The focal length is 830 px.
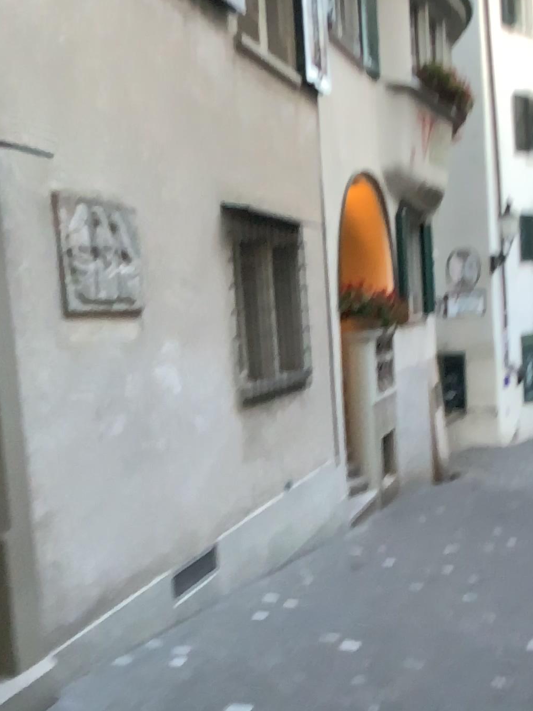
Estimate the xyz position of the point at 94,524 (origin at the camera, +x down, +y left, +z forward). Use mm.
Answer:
(897, 915, 4402)

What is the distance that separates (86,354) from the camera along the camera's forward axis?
436 centimetres

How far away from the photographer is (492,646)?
4.72 metres

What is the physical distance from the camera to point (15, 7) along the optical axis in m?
3.91

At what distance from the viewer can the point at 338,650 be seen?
15.3 ft

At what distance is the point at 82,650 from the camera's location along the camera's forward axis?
4297 millimetres

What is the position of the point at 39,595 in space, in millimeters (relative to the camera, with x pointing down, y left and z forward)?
(1138, 1080, 3917)

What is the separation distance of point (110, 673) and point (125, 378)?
1.59m

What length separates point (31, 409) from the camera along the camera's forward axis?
12.8ft

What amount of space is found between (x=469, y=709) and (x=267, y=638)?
1.41 meters

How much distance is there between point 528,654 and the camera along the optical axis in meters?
4.57

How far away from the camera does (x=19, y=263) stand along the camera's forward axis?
3.86m

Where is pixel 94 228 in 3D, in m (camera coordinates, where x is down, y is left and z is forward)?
(-0.67, 0.92, 4.49)

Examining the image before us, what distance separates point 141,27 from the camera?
199 inches
